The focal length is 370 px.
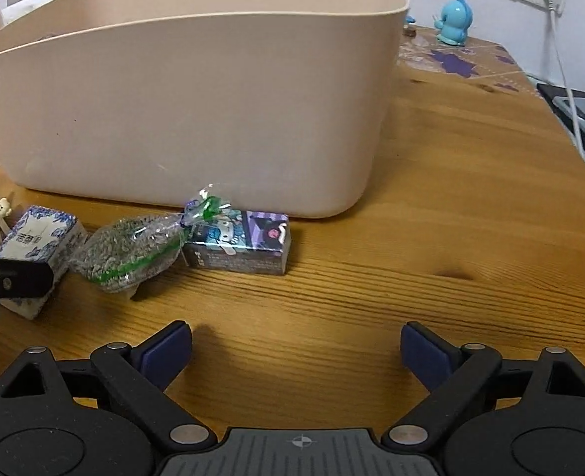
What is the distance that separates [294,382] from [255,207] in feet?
0.31

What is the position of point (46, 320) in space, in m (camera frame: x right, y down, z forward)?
(-0.134, 0.045, 0.167)

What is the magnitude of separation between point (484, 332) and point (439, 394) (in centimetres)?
11.4

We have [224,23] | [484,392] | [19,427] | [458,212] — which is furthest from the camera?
[458,212]

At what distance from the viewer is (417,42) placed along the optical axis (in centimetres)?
42.7

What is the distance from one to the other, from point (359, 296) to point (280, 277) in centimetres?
4.1

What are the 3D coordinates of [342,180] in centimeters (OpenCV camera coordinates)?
(2.5, -2.8, 18.0)

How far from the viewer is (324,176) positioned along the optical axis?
0.17 meters

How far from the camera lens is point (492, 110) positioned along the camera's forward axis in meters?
0.31

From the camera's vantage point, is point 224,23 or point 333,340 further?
point 333,340

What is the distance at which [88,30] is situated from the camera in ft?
0.39

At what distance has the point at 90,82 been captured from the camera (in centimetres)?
13.9

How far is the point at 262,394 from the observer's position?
0.481 feet

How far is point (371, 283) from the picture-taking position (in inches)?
7.21

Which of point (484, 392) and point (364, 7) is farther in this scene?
point (364, 7)

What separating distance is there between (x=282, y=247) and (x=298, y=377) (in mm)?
59

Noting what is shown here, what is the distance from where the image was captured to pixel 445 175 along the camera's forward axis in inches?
9.41

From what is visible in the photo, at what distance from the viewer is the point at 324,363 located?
6.13 inches

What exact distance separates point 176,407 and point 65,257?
0.514 feet

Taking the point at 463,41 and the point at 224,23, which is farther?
the point at 463,41

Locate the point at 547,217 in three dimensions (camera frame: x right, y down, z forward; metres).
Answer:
(0.177, -0.015, 0.214)

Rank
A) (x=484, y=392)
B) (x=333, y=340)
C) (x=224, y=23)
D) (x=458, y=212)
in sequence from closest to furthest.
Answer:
1. (x=484, y=392)
2. (x=224, y=23)
3. (x=333, y=340)
4. (x=458, y=212)

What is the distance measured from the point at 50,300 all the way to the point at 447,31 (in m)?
0.54
